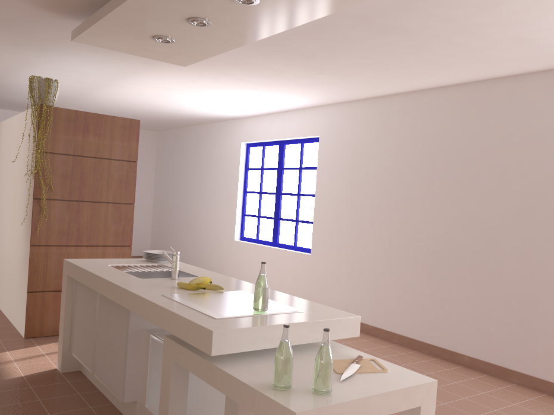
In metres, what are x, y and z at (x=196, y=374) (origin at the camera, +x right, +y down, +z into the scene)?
(-0.34, 0.71, 2.23)

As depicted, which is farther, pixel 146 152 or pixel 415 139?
pixel 146 152

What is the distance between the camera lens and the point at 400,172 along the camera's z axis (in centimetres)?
530

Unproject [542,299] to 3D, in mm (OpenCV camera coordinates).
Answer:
(2058, 712, 4120)

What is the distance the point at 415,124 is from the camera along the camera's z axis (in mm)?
5179

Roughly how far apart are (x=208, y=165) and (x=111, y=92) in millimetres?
2396

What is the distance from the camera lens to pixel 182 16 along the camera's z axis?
3.06m

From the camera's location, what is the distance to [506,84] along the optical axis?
14.6 ft

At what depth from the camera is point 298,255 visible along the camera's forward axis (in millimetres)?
6503

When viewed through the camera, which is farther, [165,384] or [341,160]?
[341,160]

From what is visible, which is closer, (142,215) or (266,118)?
(266,118)

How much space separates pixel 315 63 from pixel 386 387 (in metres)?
3.08

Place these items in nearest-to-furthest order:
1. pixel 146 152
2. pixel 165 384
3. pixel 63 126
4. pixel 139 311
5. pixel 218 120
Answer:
1. pixel 165 384
2. pixel 139 311
3. pixel 63 126
4. pixel 218 120
5. pixel 146 152

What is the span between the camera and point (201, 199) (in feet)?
28.1

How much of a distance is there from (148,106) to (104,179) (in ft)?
8.73

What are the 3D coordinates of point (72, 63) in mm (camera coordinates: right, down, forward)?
(-1957, -1376, 5000)

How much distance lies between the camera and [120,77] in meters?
5.49

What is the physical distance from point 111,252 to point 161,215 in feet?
16.3

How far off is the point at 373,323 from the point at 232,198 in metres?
3.15

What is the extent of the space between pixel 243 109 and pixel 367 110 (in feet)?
6.27

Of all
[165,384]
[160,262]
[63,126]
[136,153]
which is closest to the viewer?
[165,384]

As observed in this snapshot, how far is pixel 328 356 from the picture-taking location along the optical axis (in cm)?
188

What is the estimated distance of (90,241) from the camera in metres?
4.74
